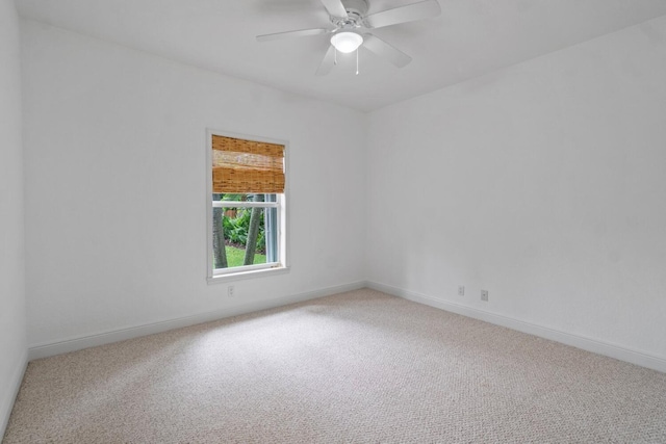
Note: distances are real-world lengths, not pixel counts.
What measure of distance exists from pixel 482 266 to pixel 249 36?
3173 mm

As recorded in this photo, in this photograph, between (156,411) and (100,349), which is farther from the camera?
(100,349)

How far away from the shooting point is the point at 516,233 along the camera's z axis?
11.1ft

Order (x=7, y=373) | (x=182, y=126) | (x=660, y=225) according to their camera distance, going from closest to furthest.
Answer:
(x=7, y=373)
(x=660, y=225)
(x=182, y=126)

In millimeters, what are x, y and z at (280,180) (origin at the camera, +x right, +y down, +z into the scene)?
(-638, -505, 4113)

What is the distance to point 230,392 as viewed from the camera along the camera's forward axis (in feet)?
7.30

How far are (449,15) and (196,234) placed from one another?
2.95 meters

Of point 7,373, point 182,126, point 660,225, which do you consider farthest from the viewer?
point 182,126

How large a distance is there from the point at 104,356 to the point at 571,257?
13.2 feet

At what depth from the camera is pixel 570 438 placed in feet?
5.87

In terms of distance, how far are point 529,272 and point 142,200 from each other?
372cm

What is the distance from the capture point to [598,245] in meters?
2.84

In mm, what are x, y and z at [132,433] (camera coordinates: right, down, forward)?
(-1077, 1136, 1823)

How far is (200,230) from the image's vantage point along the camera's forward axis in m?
3.49

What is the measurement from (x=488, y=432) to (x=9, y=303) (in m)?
2.90

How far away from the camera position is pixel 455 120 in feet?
12.7

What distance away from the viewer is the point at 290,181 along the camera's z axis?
4.18 m

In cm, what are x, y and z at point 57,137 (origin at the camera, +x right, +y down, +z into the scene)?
(-219, -67, 270)

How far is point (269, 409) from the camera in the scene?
2043 mm

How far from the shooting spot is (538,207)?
10.5 ft

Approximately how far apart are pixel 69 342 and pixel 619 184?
464 centimetres

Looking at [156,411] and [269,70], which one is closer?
[156,411]

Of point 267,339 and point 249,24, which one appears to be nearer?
point 249,24
